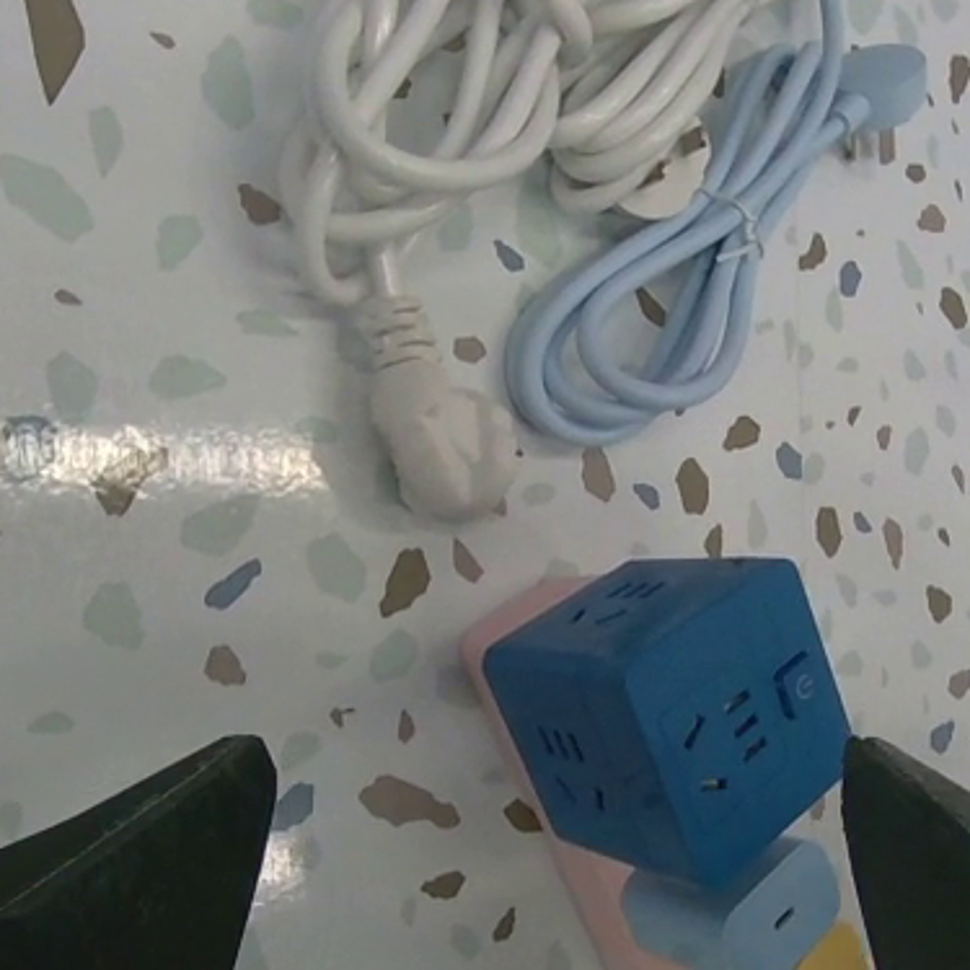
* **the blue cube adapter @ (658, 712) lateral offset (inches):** right by 0.7
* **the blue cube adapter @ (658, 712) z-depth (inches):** 8.4
